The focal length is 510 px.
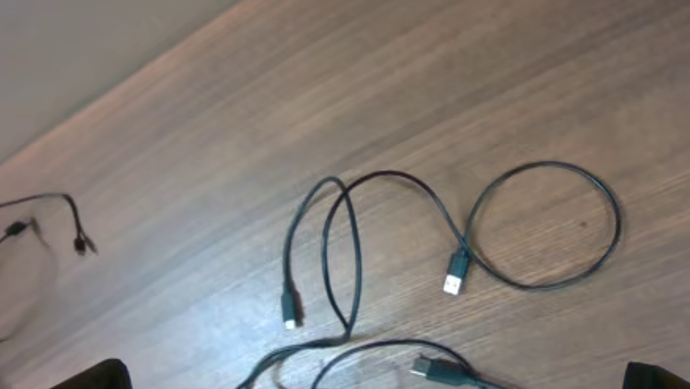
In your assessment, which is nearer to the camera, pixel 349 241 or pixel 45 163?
pixel 349 241

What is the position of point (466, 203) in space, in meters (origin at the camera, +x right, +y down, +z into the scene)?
(0.096, 0.007, 0.396)

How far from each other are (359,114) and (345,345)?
19.7 cm

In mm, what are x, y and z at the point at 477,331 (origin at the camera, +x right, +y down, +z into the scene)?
(99, 101, 372)

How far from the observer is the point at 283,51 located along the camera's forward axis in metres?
0.51

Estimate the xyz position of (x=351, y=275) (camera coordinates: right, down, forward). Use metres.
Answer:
(0.006, 0.068, 0.426)

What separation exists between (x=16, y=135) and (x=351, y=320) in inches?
19.09

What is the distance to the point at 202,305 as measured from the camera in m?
0.49

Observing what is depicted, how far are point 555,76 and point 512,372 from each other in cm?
22.4

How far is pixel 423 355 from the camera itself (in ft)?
1.27

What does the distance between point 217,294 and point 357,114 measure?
0.21m

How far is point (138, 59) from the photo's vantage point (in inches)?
23.19

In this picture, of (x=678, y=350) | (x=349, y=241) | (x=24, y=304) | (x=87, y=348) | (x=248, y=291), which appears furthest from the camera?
(x=24, y=304)

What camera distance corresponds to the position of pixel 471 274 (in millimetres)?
383

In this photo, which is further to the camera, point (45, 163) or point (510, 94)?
point (45, 163)

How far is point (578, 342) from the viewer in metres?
0.34

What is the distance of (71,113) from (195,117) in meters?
0.19

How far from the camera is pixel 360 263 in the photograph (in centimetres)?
42.5

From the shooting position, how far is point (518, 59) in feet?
1.31

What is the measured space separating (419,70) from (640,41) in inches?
6.77

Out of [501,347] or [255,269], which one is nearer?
[501,347]

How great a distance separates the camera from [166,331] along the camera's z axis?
1.638 ft

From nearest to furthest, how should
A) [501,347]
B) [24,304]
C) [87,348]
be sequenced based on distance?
[501,347] < [87,348] < [24,304]
